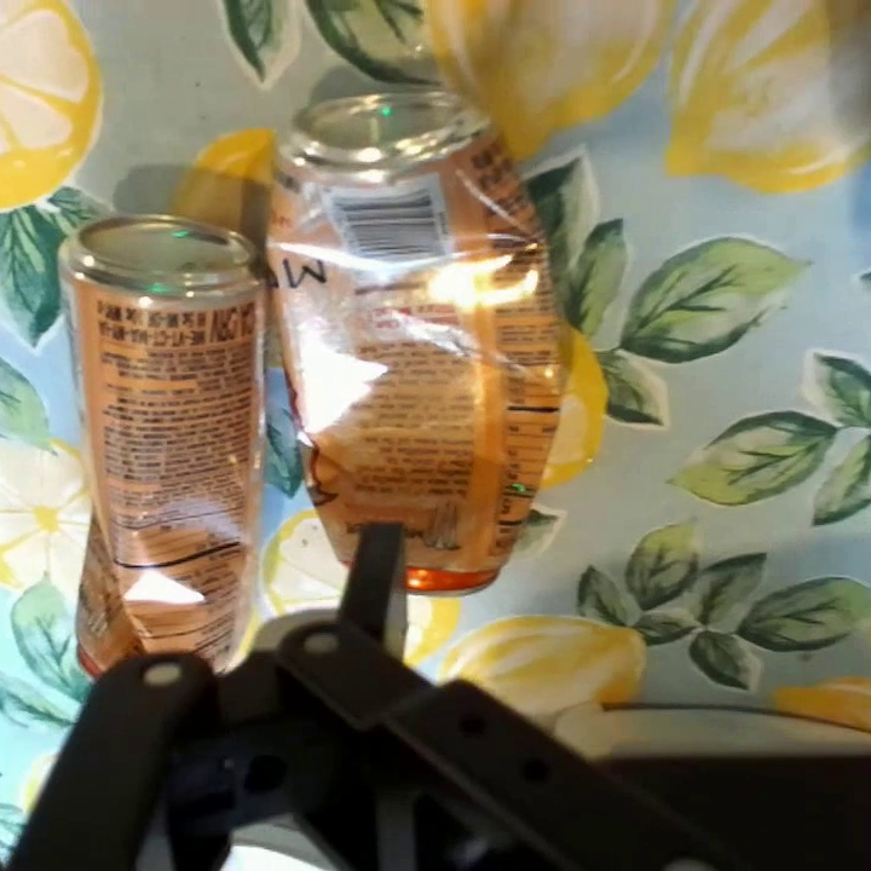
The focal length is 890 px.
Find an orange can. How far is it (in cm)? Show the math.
Location: (417, 362)
Edges: (382, 86), (467, 592)
Size in the image = sqrt((467 - 382)**2 + (592 - 86)**2) = 513 px
Physical size ~ 14.9 cm
Distance from the camera = focal length * physical size / size in the image = 890 * 14.9 / 513 = 25.8 cm
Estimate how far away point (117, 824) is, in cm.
8.4
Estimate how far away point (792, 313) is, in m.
0.28
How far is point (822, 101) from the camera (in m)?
0.25
